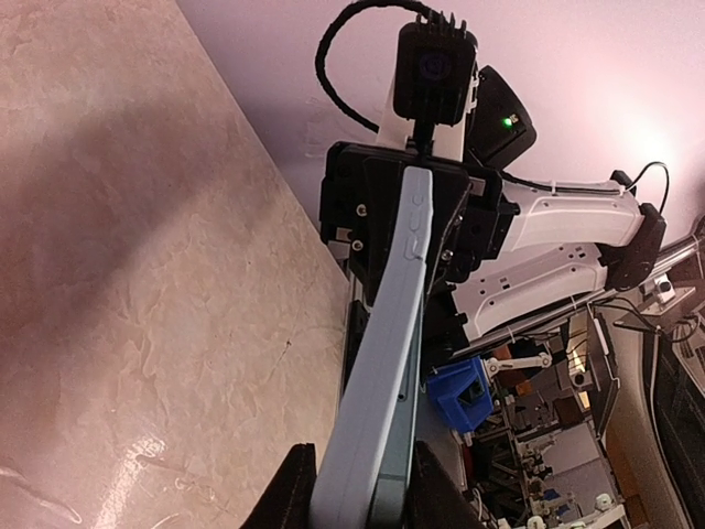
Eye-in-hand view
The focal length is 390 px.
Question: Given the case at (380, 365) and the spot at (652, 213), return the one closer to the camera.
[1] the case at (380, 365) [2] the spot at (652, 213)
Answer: 1

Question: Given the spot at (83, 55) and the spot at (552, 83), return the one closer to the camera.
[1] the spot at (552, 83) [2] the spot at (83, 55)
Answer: 2

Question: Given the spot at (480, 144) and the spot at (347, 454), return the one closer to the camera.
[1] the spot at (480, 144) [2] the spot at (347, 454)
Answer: 2

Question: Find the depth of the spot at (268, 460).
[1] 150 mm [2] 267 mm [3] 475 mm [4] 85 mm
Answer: 2

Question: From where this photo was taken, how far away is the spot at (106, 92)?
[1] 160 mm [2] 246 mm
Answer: 2

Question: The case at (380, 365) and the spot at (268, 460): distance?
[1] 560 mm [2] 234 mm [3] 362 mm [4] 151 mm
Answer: 2

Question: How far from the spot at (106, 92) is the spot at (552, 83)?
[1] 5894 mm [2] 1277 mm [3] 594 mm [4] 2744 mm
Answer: 3

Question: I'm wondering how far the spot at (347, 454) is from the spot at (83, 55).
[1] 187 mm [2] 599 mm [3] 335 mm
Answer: 3

